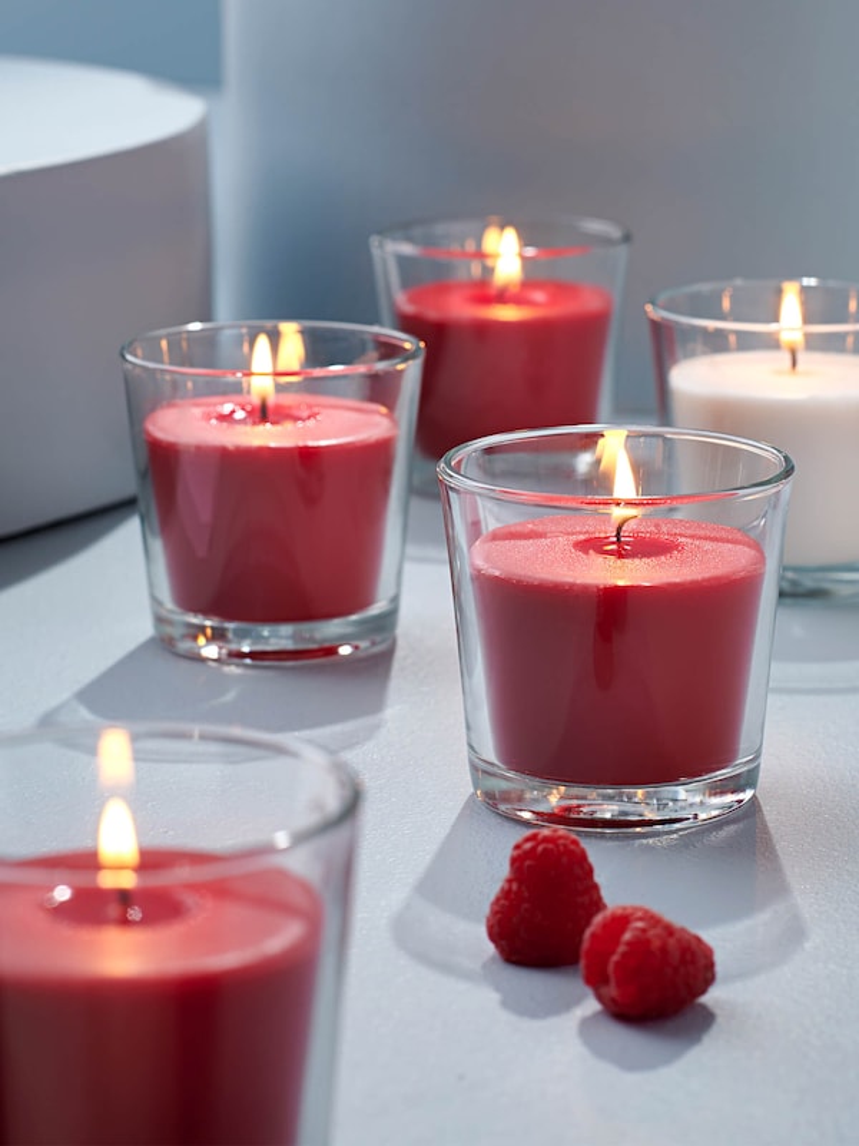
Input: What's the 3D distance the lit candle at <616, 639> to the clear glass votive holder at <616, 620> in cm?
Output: 0.4 cm
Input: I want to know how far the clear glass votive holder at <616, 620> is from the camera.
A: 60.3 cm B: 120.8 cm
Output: A: 60.3 cm
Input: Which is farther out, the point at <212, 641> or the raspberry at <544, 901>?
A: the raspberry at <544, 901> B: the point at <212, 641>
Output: B: the point at <212, 641>
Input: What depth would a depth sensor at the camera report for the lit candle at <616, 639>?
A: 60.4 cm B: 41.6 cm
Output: A: 60.4 cm
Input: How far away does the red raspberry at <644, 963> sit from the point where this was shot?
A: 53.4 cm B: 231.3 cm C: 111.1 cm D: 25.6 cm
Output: A: 53.4 cm
